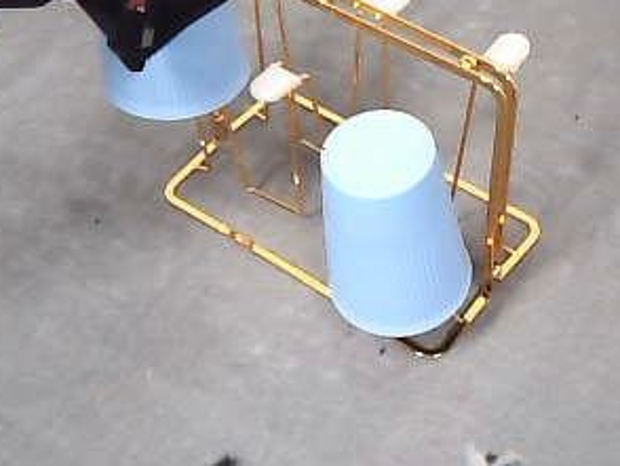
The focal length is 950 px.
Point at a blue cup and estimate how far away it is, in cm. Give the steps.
Location: (401, 268)
Endpoints: (352, 116), (418, 334)
Span in the image = sqrt((418 - 352)^2 + (334 - 116)^2) = 228 px
Actual span ≈ 11.9 cm
Distance = focal length * actual span / span in the image = 950 * 11.9 / 228 = 49.6 cm
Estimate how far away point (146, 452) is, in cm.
52.8
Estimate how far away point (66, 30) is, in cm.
72.6
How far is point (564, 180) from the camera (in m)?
0.631
